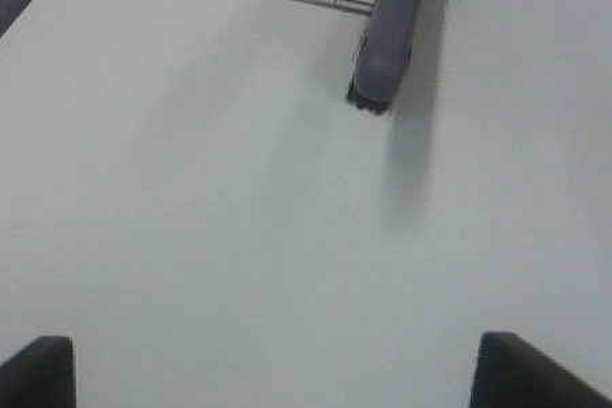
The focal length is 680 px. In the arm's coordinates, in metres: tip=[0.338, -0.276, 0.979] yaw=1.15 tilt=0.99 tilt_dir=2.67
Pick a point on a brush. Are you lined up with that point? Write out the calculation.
Brush: at (395, 12)
Where the gripper would land if lowered vertically: below the picture
Error right in the picture ≈ 0.095 m
Error up in the picture ≈ 0.304 m
Picture right, in the arm's axes = (cos(yaw), sin(yaw)) = (cos(1.15), sin(1.15)) = (0.408, 0.913)
Picture up, in the arm's axes = (-sin(yaw), cos(yaw)) = (-0.913, 0.408)
Move = error right · picture right + error up · picture up = 0.095 · (0.408, 0.913) + 0.304 · (-0.913, 0.408) = (-0.239, 0.211) m
New position = tip + move = (0.338, -0.276) + (-0.239, 0.211) = (0.099, -0.065) m
Distance to move = √((-0.239)² + 0.211²) = 0.319 m
Lined up (within 0.02 m)? 0.319 ≥ 0.02, so no
